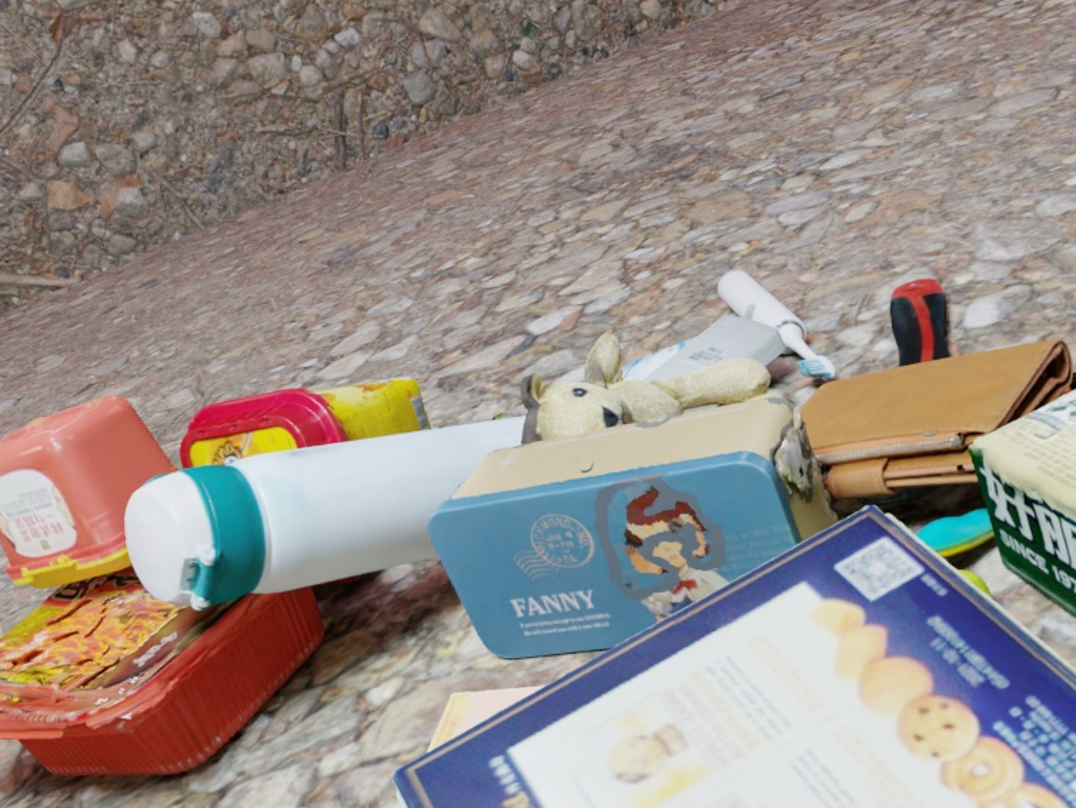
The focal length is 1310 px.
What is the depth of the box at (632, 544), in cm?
58.7
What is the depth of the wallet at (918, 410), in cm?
60.9
